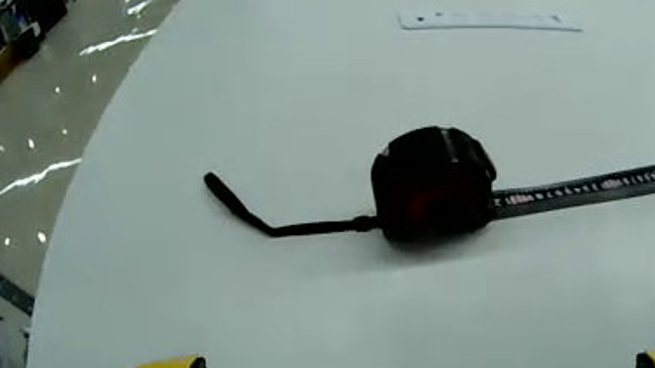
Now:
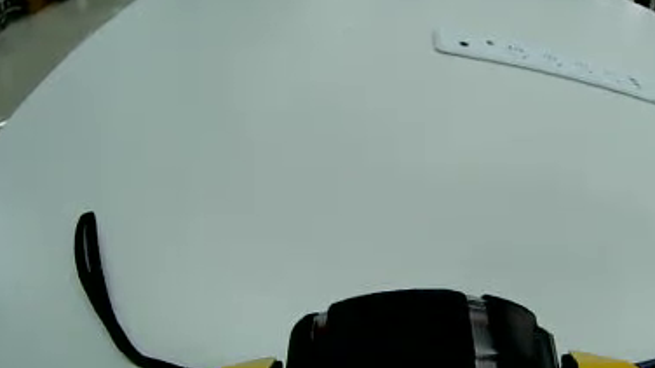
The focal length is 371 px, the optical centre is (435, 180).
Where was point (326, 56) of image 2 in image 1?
[331, 47]
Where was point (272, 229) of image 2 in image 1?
[336, 152]
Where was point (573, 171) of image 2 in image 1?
[512, 87]
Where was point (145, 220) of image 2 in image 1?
[250, 169]
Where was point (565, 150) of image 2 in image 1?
[504, 75]
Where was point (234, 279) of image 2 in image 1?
[322, 182]
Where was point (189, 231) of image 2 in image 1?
[284, 166]
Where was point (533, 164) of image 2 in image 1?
[484, 88]
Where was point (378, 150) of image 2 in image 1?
[385, 98]
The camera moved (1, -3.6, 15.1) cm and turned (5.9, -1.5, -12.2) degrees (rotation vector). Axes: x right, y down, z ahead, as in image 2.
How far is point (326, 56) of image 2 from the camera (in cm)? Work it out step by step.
Same point in image 1: (331, 47)
Lens distortion: too large to triangulate
Estimated depth ≈ 31.0 cm
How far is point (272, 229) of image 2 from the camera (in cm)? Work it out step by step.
Same point in image 1: (336, 152)
Lens distortion: too large to triangulate
Estimated depth ≈ 18.7 cm
